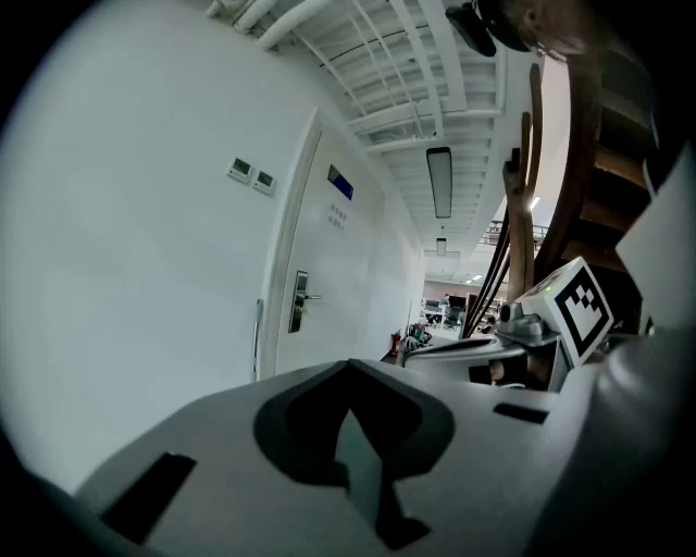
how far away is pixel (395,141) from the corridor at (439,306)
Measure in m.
Approx. 5.50 meters.

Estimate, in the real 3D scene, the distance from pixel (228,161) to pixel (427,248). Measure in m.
Approx. 4.46 meters.

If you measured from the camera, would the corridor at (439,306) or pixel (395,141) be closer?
Pixel (395,141).

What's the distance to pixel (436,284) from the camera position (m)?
Approx. 5.22 meters.

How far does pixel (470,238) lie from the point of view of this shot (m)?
Approx. 3.07 meters.

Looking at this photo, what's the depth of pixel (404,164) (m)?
Approx. 1.70 meters.

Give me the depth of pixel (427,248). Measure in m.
Approx. 4.09 meters.

